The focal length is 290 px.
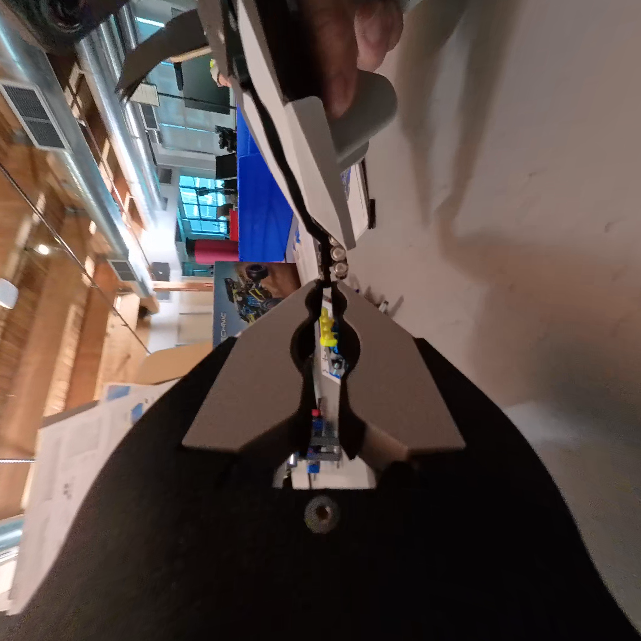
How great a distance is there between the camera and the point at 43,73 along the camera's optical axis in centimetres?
275.0

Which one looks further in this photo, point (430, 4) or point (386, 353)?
point (430, 4)

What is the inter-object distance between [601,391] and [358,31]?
18.2cm

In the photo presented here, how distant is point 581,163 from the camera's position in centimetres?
9.2

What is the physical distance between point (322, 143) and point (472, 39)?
0.092 metres

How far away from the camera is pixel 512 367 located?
118 mm

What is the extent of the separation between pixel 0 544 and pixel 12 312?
253.5 centimetres

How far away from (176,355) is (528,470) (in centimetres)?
57.2

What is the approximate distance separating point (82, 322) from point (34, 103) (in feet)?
11.009

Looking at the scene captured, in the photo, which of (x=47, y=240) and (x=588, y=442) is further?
(x=47, y=240)

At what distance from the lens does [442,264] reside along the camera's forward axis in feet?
0.514

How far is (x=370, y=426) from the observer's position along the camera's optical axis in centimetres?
6.9

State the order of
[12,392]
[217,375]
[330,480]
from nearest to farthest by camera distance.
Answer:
1. [217,375]
2. [330,480]
3. [12,392]

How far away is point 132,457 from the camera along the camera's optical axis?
0.064m

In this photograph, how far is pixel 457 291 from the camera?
0.146m

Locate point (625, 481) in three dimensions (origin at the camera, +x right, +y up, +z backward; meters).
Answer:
(0.089, -0.047, -0.084)

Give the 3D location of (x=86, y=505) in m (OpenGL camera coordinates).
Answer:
(-0.044, -0.034, -0.056)

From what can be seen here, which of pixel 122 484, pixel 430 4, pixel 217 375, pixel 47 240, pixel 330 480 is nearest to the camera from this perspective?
pixel 122 484

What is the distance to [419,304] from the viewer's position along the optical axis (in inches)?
7.06

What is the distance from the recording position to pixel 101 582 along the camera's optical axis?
4.4 cm

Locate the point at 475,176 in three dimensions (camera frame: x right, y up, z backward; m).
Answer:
(0.073, 0.068, -0.133)

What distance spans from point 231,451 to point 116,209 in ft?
18.510

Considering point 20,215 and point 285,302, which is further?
point 20,215
